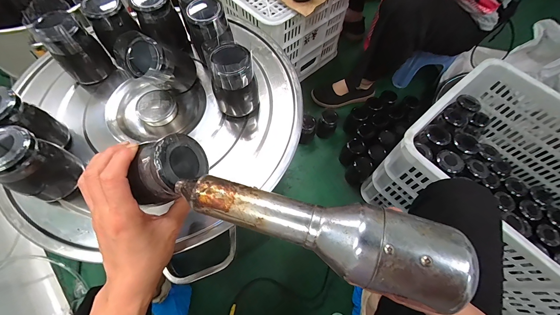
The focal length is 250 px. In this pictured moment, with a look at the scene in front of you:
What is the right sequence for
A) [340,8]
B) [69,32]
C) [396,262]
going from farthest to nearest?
[340,8], [69,32], [396,262]

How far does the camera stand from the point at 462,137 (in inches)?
22.98

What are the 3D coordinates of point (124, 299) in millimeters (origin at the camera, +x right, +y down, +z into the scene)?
(-136, 124, 217)

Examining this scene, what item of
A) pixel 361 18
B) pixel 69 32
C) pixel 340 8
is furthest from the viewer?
pixel 361 18

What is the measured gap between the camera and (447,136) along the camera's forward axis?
1.954 feet

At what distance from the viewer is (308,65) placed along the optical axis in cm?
102.2

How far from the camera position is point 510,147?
77.8cm

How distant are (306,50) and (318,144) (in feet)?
1.168

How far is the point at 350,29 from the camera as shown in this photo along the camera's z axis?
113.9 centimetres

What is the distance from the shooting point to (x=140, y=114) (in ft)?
1.309

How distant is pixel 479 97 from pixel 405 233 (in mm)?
887

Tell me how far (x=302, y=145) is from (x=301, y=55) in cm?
33.4

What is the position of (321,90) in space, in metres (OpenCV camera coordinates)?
(0.160, -0.257, 0.946)

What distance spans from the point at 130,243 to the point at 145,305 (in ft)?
0.215

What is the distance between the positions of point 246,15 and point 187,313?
85.4 cm

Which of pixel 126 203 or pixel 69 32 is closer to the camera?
pixel 126 203

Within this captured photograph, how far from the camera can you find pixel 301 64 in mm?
959

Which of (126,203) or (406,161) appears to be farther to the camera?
(406,161)

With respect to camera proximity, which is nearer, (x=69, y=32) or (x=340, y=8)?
(x=69, y=32)

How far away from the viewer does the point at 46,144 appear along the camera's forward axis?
310mm

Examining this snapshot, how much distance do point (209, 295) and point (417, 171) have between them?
60.4 cm

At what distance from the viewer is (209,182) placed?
0.193 metres

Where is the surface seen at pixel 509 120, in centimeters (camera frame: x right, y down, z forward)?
(68.4, -11.1, 74.0)
